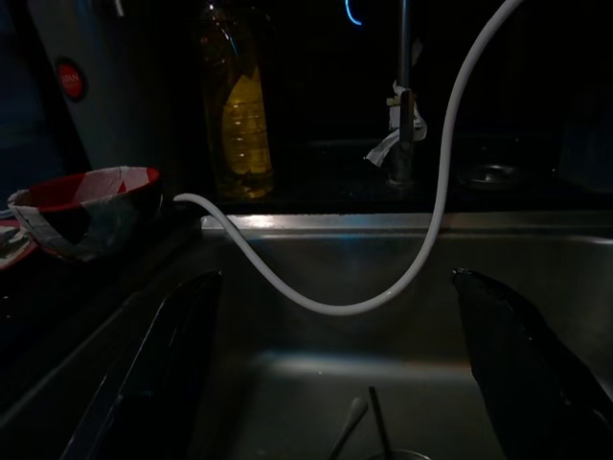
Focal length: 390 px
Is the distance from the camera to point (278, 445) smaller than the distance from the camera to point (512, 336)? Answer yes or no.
No
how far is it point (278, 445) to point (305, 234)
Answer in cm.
24.5
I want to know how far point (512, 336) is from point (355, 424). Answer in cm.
43.4
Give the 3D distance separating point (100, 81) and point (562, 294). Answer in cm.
57.2
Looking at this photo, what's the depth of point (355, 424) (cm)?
45.6
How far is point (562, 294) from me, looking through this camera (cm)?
42.2
